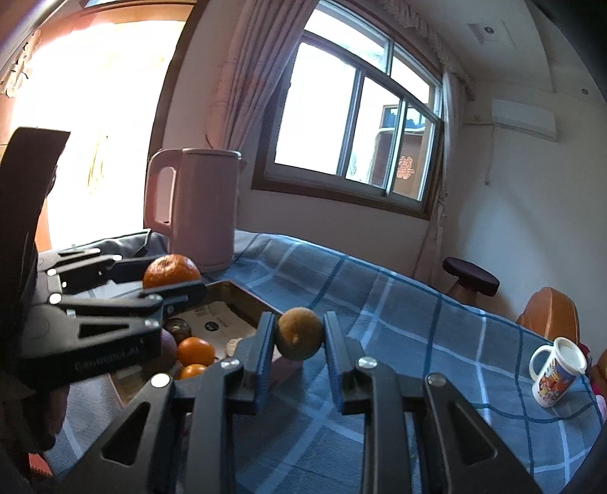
The Euclidean distance from the blue checked cloth at (417, 342) to the spot at pixel (371, 173) measures 1.64 m.
The Euclidean distance from the small brownish fruit at (298, 339) to the spot at pixel (316, 206) measures 1.36 m.
The Euclidean distance from the spot at pixel (390, 141) to the spot at pixel (219, 209) measures 1.80 m.
The Euclidean distance from the spot at pixel (379, 93) to the spot at pixel (405, 99) measures 0.30 m.
Judging by eye, the blue checked cloth at (417, 342) is 0.31 m from the camera.
The small brownish fruit at (298, 339) lies at roughly 0.11 m from the camera.
Between the spot at pixel (219, 209) and the spot at pixel (379, 93), the one more in the foreground is the spot at pixel (219, 209).
